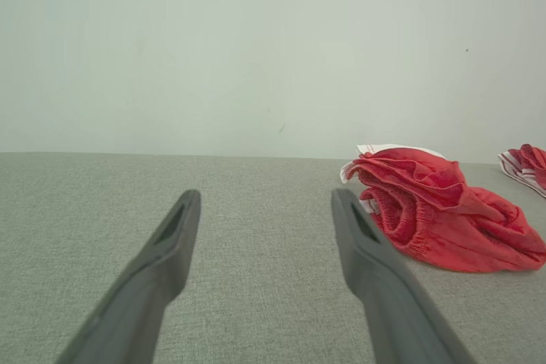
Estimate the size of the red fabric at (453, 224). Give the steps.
Physical size ≈ 16.9 cm
Edge pixels: (360, 157), (516, 270)
Size in pixels = √((516 - 360)² + (270 - 157)²) = 193 px
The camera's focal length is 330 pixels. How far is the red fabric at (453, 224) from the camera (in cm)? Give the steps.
Depth = focal length × physical size / size in pixels = 330 × 16.9 / 193 = 28.9 cm
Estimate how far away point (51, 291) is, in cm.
22.1
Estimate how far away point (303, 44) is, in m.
0.588
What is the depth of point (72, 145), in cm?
58.1
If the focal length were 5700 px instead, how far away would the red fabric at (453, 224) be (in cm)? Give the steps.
Depth = focal length × physical size / size in pixels = 5700 × 16.9 / 193 = 499.1 cm
